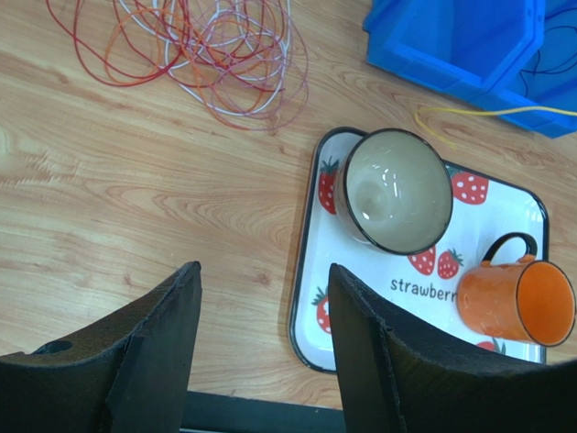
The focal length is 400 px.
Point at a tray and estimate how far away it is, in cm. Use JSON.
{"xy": [508, 211], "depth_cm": 52.4}
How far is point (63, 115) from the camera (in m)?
0.36
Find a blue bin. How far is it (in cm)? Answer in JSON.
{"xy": [457, 45], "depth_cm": 52.6}
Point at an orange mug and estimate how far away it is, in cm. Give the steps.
Pixel: (514, 297)
Edges: (487, 334), (555, 266)
Span in pixels = √((555 − 487)² + (334 − 266)²) = 96 px
Real span ≈ 10.3 cm
Distance from the camera = focal length × real span / span in pixels = 400 × 10.3 / 96 = 42.9 cm
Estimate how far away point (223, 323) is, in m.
0.39
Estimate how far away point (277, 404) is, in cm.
39.2
